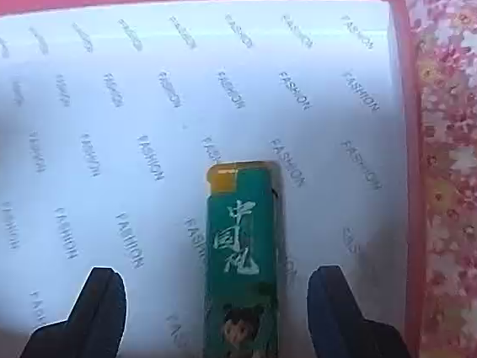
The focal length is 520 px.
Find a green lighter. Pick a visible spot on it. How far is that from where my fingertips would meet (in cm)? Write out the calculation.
Where the fingertips would meet: at (223, 290), depth ≈ 12.9 cm
Green lighter: at (242, 273), depth ≈ 15.9 cm
Forward = object depth − fingertip depth = 15.9 − 12.9 = 3.0 cm
Right of the fingertips ≈ 0.6 cm
Down from the fingertips ≈ 0.3 cm
Total distance = √(forward² + right² + down²) = √(3.0² + 0.6² + 0.3²) = 3.1 cm
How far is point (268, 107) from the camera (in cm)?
20.9
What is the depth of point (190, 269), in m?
0.174
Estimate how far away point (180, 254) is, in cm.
17.8
